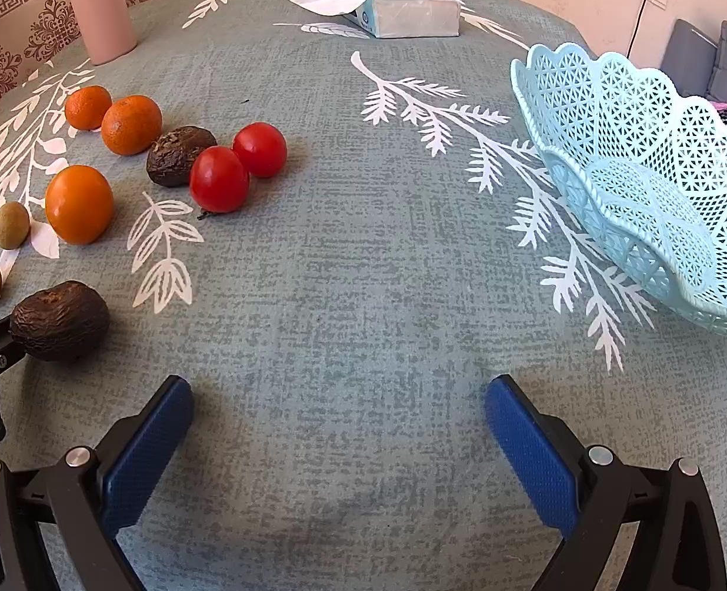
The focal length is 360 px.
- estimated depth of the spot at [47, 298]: 10 cm
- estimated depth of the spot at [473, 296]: 13 cm
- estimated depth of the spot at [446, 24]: 27 cm
